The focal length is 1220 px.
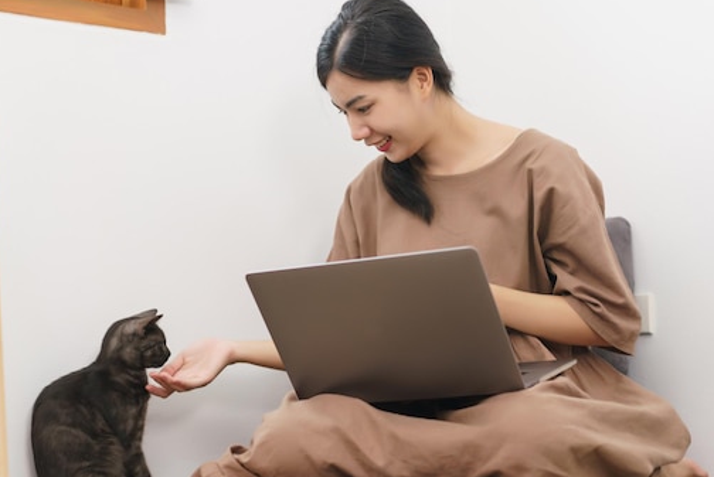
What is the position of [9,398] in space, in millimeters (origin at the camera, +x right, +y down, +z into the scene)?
(-572, 263, 1989)

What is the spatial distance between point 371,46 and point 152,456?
2.68 feet

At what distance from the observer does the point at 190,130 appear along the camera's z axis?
2243 mm

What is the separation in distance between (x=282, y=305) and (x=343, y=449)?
227 millimetres

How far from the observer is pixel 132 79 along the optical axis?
2.18 m

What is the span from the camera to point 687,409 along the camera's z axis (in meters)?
2.15

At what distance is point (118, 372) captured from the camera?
2.00 metres

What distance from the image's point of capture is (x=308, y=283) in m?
1.72

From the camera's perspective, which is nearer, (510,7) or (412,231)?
(412,231)

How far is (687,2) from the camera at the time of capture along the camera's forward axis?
7.14 feet

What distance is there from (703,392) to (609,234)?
323mm

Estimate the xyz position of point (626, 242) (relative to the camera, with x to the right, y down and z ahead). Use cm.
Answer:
(49, 1, 221)

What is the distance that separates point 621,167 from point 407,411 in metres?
0.70

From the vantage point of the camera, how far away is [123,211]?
84.3 inches

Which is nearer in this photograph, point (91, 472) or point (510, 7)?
point (91, 472)

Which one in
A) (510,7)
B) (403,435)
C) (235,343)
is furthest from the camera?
(510,7)

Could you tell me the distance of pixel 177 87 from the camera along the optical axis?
224 centimetres

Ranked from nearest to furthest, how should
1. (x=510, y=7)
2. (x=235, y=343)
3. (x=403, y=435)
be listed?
(x=403, y=435) → (x=235, y=343) → (x=510, y=7)

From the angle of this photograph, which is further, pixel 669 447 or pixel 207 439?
pixel 207 439

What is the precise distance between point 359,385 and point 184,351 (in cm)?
36

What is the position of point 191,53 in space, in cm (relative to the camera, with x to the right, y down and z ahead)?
(-31, -35, 226)

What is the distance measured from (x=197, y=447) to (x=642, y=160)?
97 cm

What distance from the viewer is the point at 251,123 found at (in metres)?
2.32
